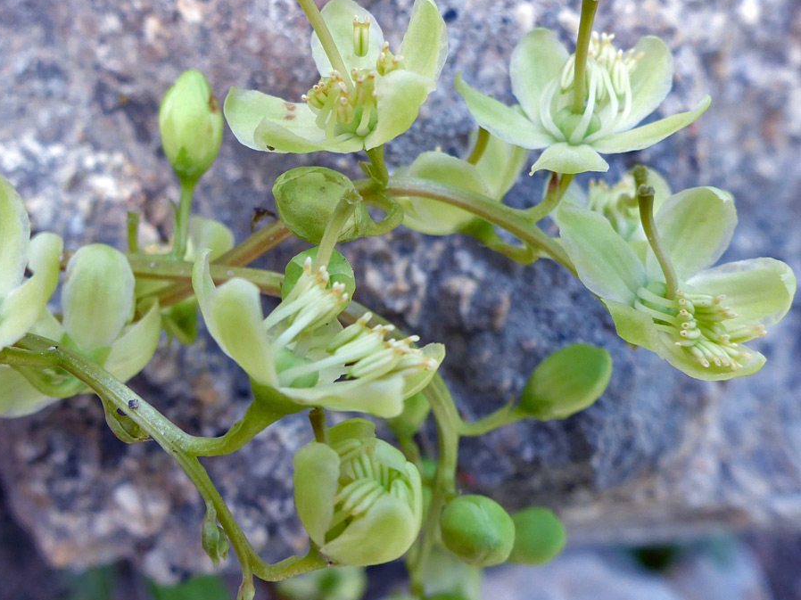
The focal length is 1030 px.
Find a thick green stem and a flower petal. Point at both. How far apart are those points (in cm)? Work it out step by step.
Thick green stem: at (171, 444), depth ≈ 7.9 cm
Flower petal: at (279, 124), depth ≈ 8.9 cm
Offset in the image plane ≈ 2.7 cm
Depth offset = 8.9 − 7.9 = 1.0 cm
Straight-line distance = √(offset in the image plane² + depth offset²) = √(2.7² + 1.0²) = 2.9 cm
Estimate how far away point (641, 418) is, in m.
0.12
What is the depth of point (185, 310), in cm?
9.8
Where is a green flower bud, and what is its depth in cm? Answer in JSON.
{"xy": [357, 495], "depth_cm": 7.7}
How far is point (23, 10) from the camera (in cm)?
11.6
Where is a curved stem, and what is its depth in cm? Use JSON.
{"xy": [484, 212], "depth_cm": 9.0}
